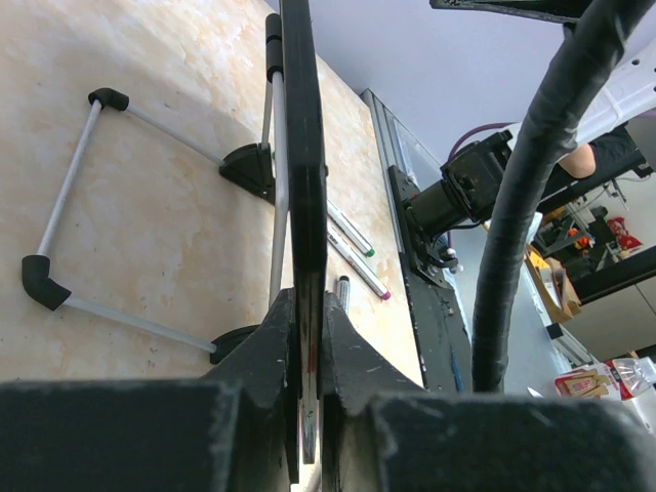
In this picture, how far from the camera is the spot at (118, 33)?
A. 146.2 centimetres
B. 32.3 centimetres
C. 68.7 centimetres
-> B
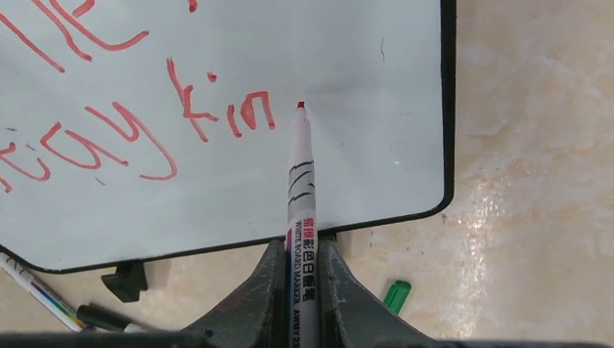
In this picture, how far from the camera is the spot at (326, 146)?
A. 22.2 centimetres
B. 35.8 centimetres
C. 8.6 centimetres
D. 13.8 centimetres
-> A
